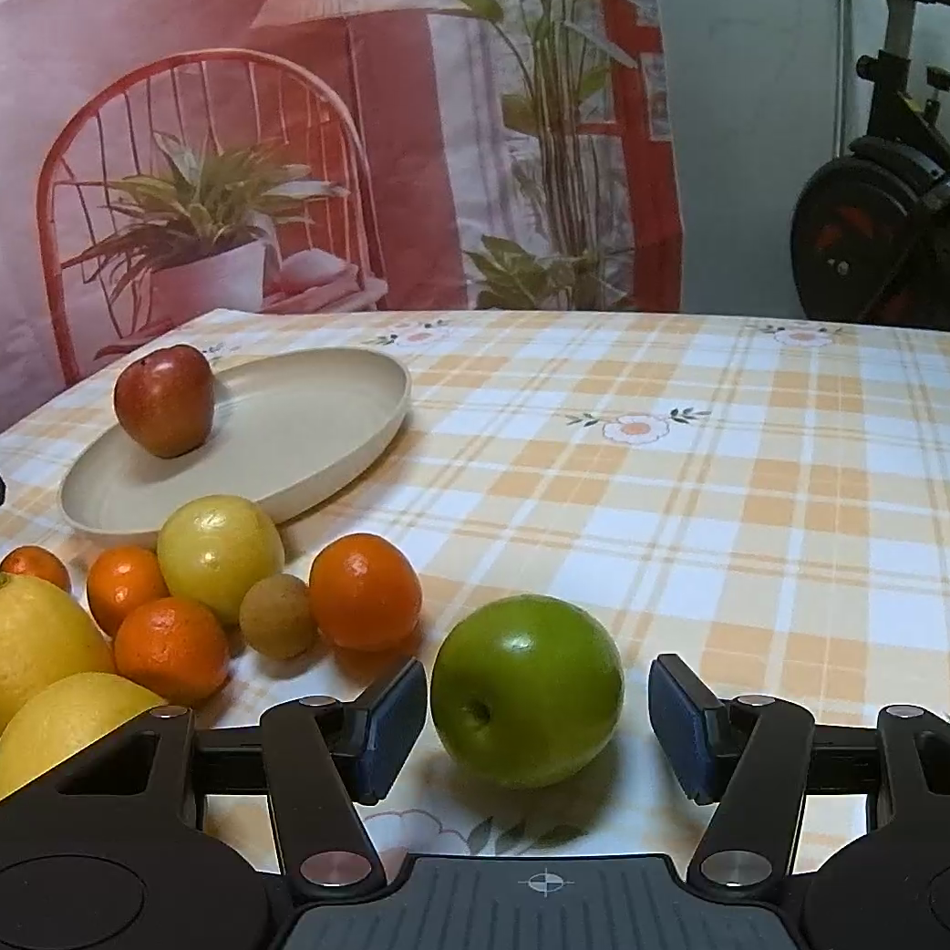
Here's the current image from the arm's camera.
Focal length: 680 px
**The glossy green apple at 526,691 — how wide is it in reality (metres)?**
0.039 m

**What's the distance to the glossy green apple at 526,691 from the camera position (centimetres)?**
12.3 cm

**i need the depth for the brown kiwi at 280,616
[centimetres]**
20.2 cm

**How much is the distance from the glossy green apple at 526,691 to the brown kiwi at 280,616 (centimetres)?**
11.2 cm

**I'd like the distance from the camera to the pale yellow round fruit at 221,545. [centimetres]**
21.0 cm

